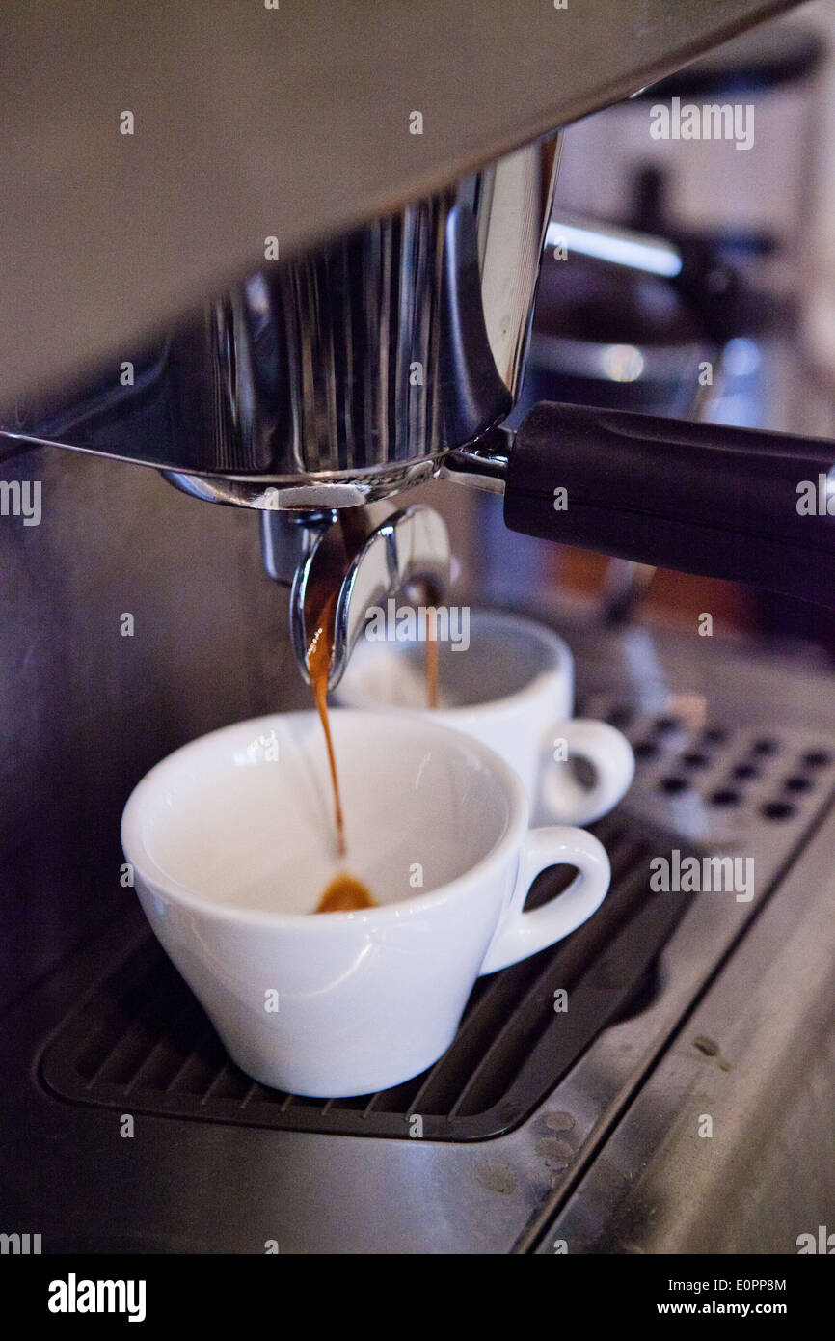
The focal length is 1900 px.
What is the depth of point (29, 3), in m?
0.345
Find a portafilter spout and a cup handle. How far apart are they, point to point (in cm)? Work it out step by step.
Portafilter spout: pixel (360, 564), depth ≈ 40.6 cm
Cup handle: pixel (559, 908), depth ≈ 43.2 cm
Gap across the image ≈ 8.9 cm
Depth gap = 43.2 - 40.6 = 2.6 cm
Straight-line distance = sqrt(gap across the image^2 + depth gap^2) = sqrt(8.9^2 + 2.6^2) = 9.3 cm
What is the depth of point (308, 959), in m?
0.383
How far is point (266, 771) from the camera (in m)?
0.453
